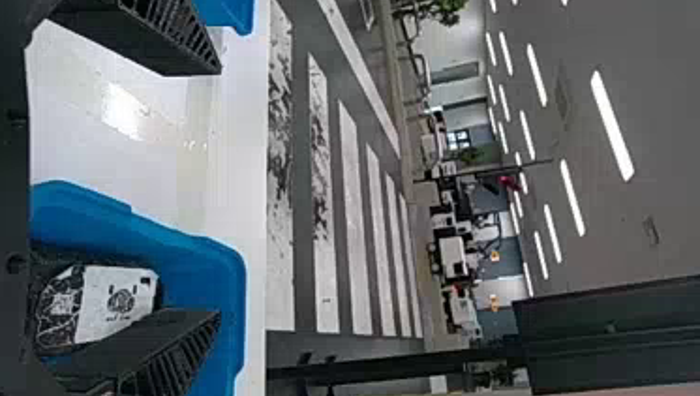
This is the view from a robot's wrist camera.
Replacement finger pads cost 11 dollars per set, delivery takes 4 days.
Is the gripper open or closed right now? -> Open
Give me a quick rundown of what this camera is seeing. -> The view is rotated sideways, with dark ribbed gripper fingers near a white tabletop and a blue bin holding a black and white printed item. Beyond the table is a floor with white stripes, and further back there are desks and equipment. Long strip lights run across the ceiling.
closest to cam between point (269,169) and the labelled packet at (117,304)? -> The labelled packet at (117,304)
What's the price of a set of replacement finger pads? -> 11 dollars
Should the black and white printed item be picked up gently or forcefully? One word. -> Gently
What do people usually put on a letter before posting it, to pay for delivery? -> A postage stamp
